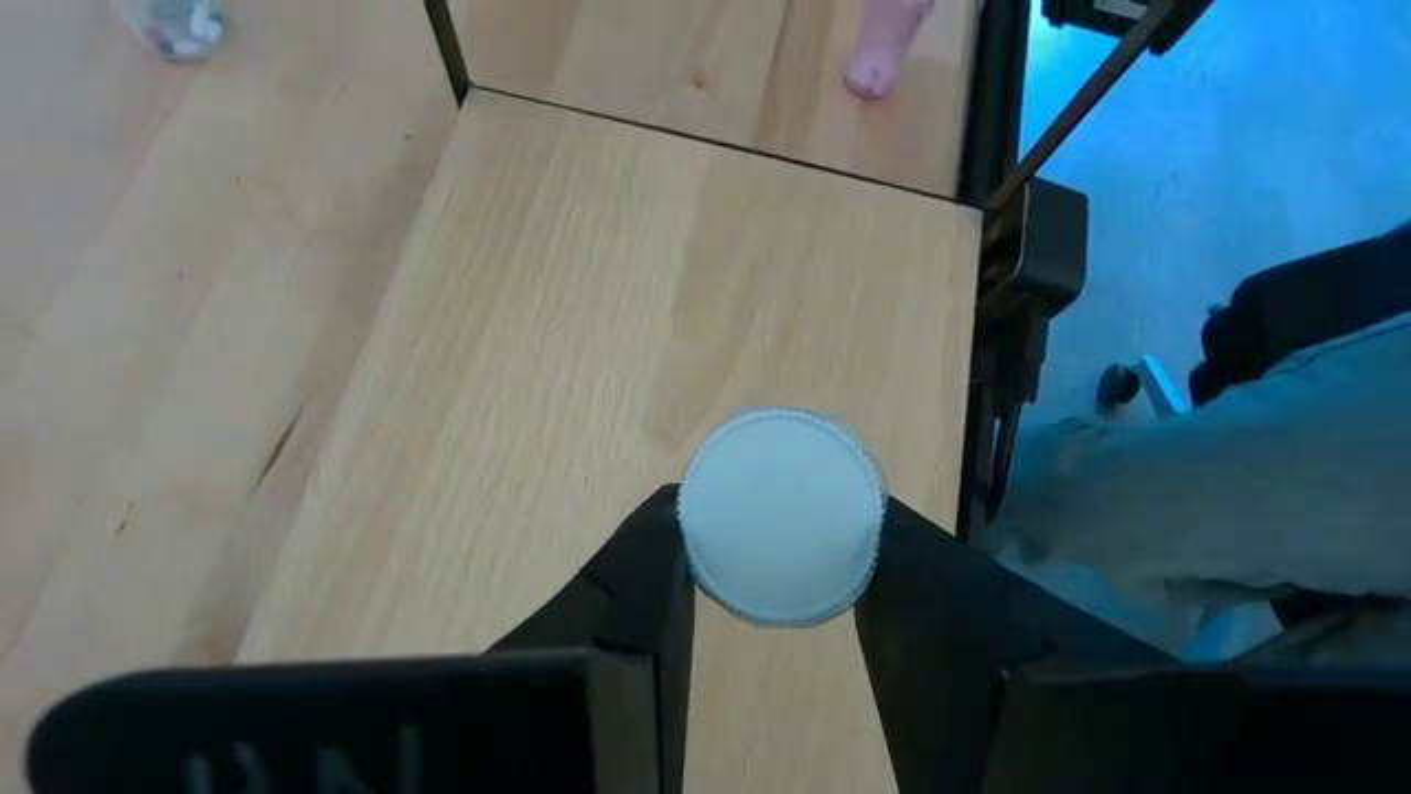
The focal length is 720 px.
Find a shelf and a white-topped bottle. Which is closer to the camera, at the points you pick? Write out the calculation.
Shelf: pixel (660, 331), depth ≈ 24.0 cm
White-topped bottle: pixel (781, 519), depth ≈ 9.1 cm
Compare the depths: 9.1 < 24.0
Answer: white-topped bottle
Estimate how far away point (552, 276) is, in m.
0.241
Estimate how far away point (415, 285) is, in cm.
23.5
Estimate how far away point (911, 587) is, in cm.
7.7
